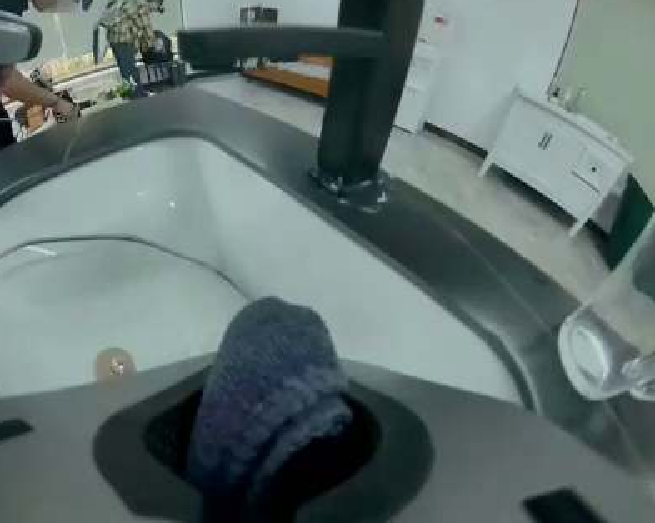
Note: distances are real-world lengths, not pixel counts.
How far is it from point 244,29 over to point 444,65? 2.80 m
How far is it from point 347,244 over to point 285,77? 2.97 m
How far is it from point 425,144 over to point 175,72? 3.15 m
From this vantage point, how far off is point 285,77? 2.33 m
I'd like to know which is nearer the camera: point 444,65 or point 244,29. Point 244,29
